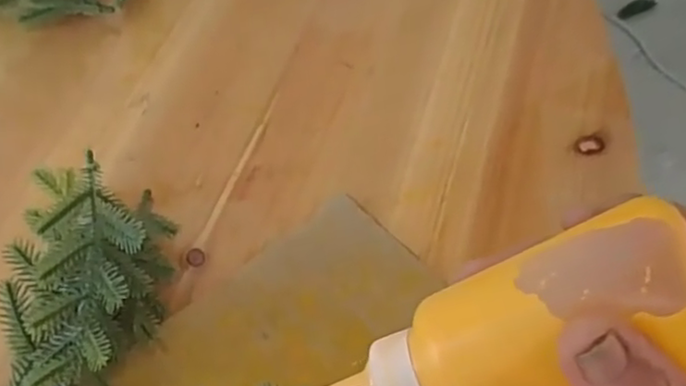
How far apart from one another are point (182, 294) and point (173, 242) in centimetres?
3.1

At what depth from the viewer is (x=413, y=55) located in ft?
1.398

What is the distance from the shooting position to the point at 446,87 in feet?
1.348

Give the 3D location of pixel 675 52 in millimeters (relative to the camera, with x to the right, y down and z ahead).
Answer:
(780, -331, 1652)

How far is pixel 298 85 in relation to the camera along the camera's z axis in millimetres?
404

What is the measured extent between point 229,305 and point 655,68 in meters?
1.453

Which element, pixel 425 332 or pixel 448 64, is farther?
pixel 448 64

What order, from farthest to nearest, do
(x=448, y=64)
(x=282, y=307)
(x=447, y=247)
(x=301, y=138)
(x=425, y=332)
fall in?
(x=448, y=64)
(x=301, y=138)
(x=447, y=247)
(x=282, y=307)
(x=425, y=332)

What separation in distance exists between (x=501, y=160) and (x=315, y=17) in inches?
6.24

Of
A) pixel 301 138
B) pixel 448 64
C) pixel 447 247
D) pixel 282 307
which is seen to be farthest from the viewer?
pixel 448 64

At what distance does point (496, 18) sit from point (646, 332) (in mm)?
313

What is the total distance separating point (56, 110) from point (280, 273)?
0.182 meters

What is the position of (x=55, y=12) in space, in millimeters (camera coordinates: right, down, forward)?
(-192, -121, 418)

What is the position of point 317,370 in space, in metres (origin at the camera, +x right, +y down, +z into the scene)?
(-0.012, 0.080, 0.288)

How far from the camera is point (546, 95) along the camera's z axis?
0.411m

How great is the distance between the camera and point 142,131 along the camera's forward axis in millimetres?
373

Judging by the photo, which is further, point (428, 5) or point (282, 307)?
point (428, 5)

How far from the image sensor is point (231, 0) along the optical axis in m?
0.448

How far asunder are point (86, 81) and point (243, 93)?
102 millimetres

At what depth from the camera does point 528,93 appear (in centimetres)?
41.2

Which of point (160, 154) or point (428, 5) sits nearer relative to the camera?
point (160, 154)

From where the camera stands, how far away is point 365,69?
415mm

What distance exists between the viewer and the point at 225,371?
0.945 ft
